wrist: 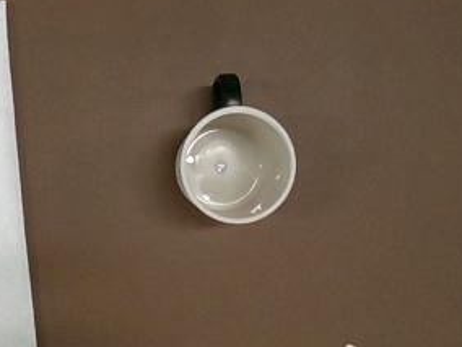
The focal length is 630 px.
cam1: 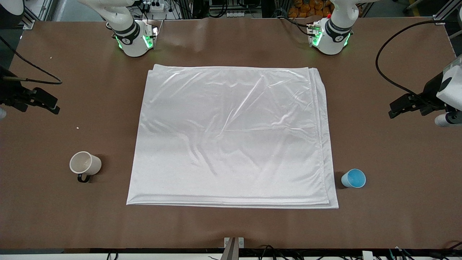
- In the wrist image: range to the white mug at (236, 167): 0.61m.
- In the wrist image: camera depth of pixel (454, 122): 0.65m.
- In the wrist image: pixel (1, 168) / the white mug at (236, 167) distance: 0.22m.
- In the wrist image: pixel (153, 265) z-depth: 0.60m.
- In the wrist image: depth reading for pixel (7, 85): 0.57m.
